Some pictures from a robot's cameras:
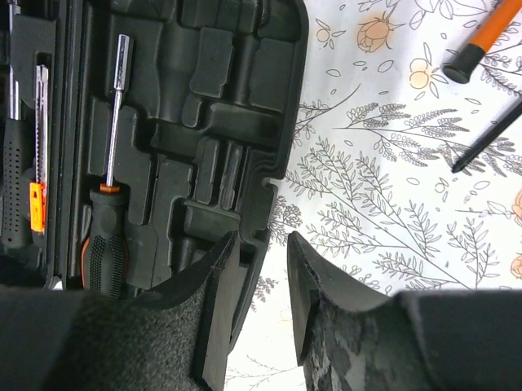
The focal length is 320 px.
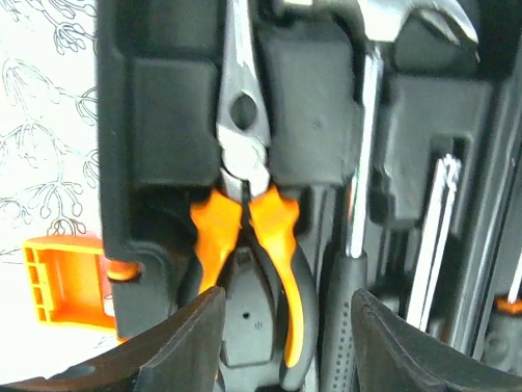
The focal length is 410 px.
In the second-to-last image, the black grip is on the left.
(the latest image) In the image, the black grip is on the right.
